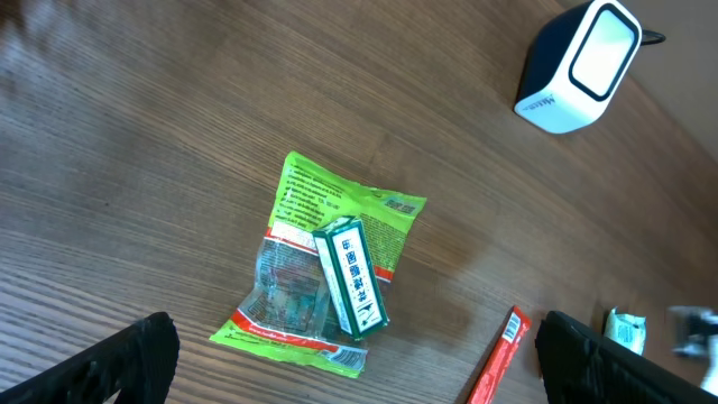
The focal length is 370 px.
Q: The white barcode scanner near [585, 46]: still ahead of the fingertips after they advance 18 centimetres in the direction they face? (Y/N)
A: Y
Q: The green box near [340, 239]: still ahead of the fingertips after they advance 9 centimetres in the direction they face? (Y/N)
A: Y
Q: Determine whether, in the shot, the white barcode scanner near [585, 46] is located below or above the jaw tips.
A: The white barcode scanner near [585, 46] appears above the jaw tips in the shot.
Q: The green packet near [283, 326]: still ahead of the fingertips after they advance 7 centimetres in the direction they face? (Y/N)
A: Y
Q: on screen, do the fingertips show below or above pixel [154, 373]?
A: In the shot, the fingertips are above pixel [154, 373].
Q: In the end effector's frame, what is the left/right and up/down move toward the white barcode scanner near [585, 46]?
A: Go 23.3 centimetres right and 5.4 centimetres up.
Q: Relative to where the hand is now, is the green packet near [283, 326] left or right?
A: Hmm, left.
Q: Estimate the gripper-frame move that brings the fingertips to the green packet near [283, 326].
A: Move 5.9 centimetres left, 13.7 centimetres down and 14.0 centimetres forward.
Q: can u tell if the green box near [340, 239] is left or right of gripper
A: Pretty sure it's left.
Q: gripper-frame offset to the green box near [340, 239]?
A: In the end effector's own frame, reaching the green box near [340, 239] takes a move of 1.5 centimetres left, 7.8 centimetres down and 17.2 centimetres forward.
